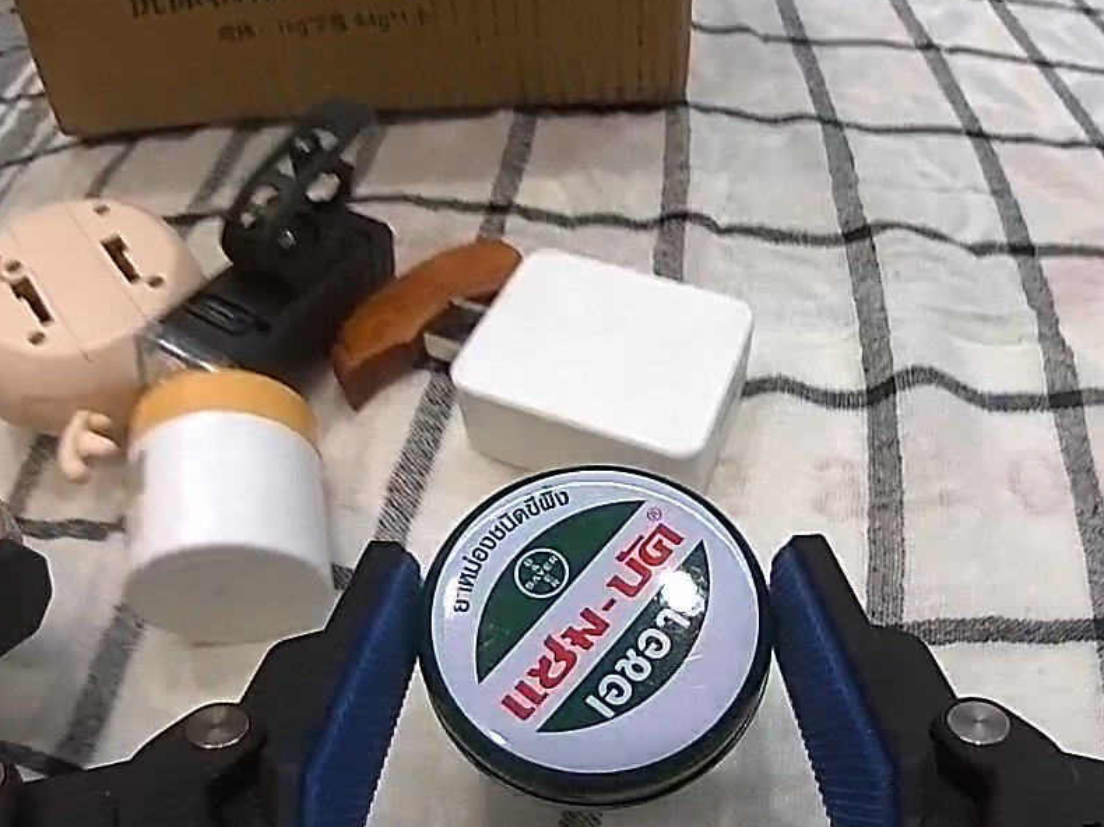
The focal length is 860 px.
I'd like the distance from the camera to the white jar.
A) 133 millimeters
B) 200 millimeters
A

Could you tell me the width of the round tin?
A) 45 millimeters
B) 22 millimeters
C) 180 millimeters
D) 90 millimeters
A

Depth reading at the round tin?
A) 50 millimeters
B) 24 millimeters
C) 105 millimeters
C

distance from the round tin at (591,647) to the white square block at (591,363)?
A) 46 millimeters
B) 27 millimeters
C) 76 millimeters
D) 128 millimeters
C

